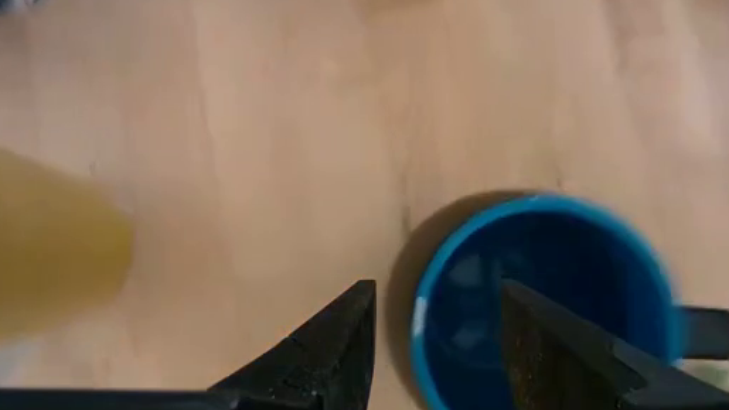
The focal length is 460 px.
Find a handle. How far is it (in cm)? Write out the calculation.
Position in the image: (707, 332)
Endpoints: (712, 308), (712, 359)
Size in pixels = 359 - 308 = 51 px
Actual size ~ 2.9 cm
Distance = focal length * actual size / size in pixels = 460 * 2.9 / 51 = 26.2 cm
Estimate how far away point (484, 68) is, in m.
0.270
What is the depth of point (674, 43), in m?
0.275
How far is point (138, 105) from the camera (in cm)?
26.4
